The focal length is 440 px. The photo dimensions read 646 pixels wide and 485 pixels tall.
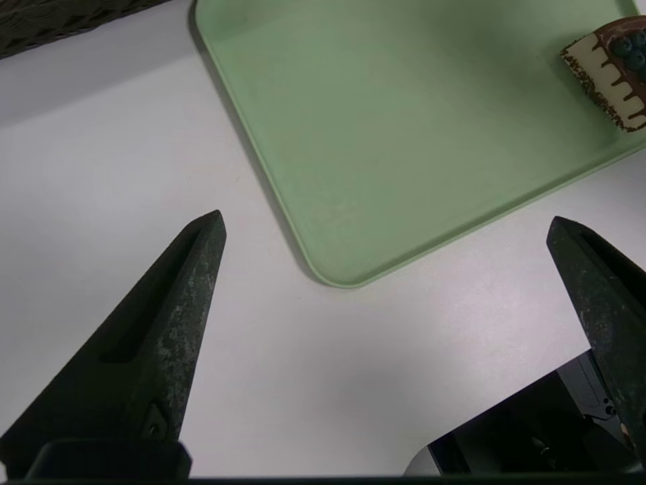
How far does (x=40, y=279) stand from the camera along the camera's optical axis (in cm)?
33.3

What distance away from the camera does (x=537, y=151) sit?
0.375 m

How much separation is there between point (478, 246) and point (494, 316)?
0.203 ft

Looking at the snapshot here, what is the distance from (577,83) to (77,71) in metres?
0.427

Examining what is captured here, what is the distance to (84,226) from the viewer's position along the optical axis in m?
0.339

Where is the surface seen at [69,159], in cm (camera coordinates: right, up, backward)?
(-19.2, 6.3, -34.2)

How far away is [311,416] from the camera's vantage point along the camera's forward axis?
0.341 metres

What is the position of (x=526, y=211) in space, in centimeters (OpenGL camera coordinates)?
(18.0, 2.8, -37.1)

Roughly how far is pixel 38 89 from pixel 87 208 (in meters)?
0.099

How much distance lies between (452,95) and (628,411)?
33.5cm

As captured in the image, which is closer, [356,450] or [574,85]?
[356,450]

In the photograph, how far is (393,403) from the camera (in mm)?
348

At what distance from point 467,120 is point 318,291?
19.6 centimetres

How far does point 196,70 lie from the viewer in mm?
356

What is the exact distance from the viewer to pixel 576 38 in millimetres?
388

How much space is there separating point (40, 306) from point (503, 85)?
0.416 m

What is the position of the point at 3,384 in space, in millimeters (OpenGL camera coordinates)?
(-229, -102, -325)

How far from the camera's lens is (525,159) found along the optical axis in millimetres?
373

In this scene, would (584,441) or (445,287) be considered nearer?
(445,287)

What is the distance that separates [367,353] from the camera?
0.349m

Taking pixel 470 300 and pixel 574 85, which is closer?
pixel 470 300
